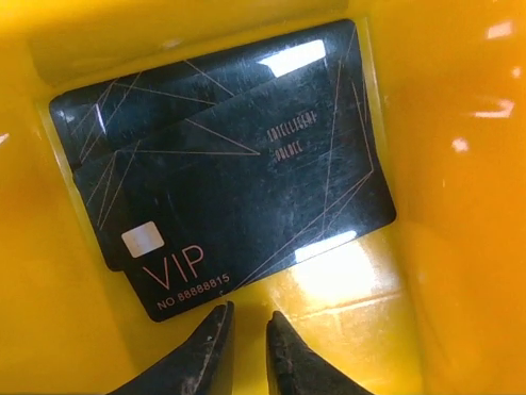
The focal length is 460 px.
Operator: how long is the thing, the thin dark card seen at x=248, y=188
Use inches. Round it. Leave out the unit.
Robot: 3
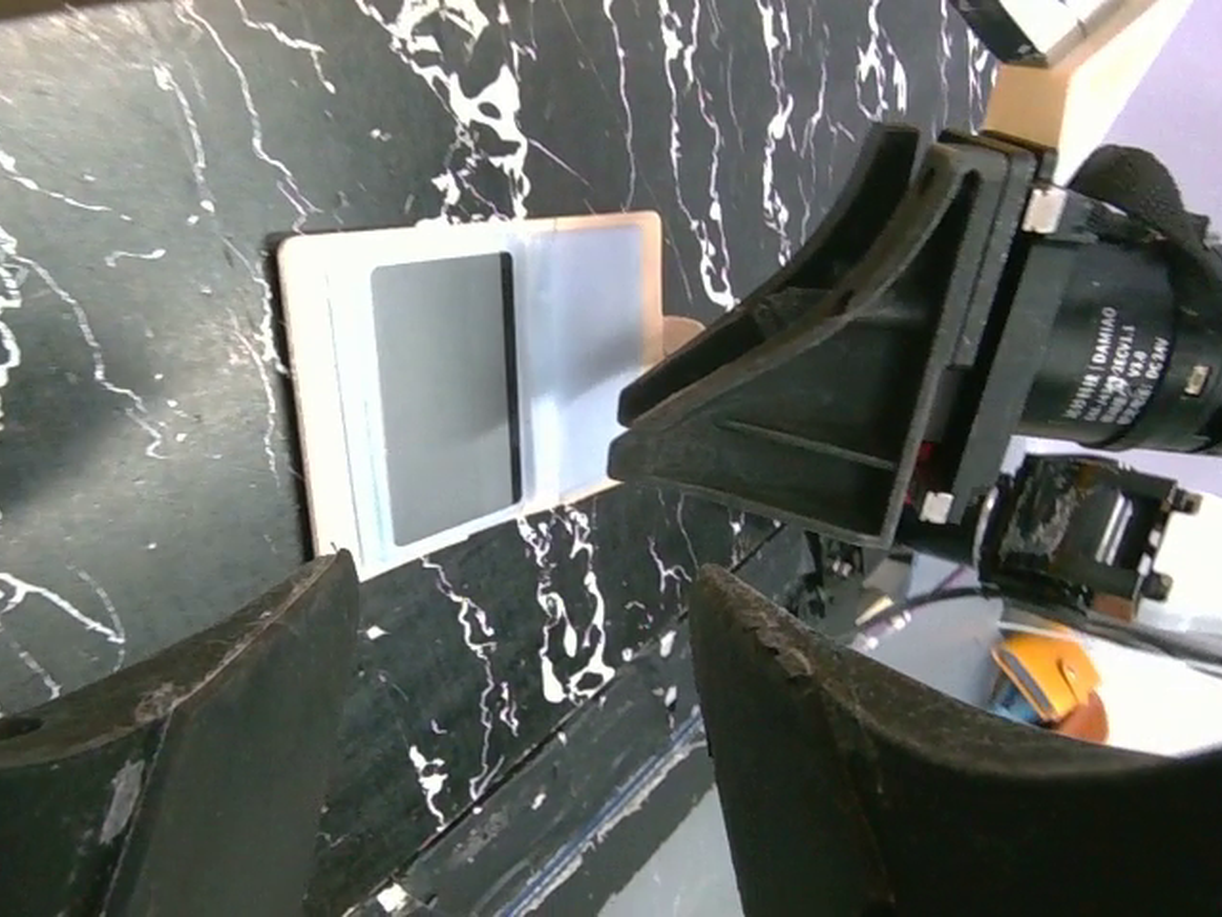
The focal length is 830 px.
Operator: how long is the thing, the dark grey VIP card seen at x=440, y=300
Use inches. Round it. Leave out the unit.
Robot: 3
